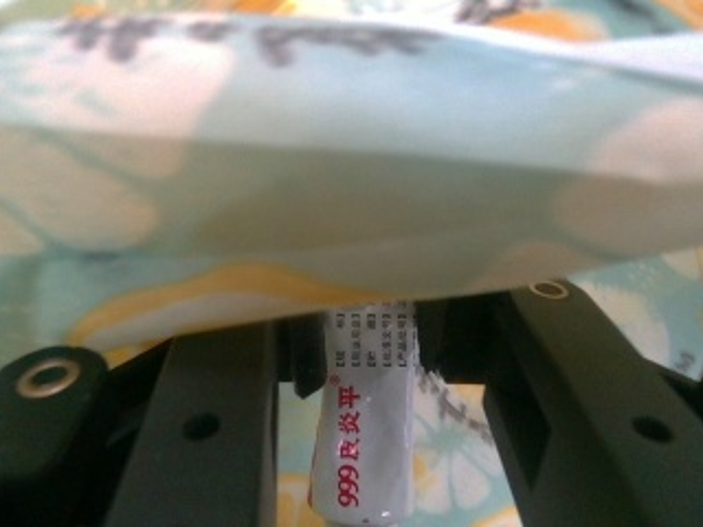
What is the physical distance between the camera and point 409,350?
9.5cm

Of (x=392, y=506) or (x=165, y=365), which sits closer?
(x=165, y=365)

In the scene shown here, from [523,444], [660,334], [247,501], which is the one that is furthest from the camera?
[660,334]

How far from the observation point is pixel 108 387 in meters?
0.061

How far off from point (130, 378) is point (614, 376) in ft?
0.219

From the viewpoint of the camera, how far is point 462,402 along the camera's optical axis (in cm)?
15.1

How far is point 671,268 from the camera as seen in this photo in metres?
0.180

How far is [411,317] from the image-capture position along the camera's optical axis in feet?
0.311

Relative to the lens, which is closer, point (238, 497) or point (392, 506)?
point (238, 497)

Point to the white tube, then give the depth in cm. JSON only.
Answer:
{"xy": [363, 440], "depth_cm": 9.3}

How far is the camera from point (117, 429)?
6.4cm

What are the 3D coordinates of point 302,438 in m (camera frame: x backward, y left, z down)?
(-0.138, 0.015, 0.051)

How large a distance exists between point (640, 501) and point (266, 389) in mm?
42

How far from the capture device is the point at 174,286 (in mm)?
77

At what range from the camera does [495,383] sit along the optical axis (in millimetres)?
85

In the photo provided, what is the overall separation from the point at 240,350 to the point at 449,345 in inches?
1.54

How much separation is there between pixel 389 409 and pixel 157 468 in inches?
2.12

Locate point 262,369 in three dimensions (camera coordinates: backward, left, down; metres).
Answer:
(-0.064, 0.012, 0.014)
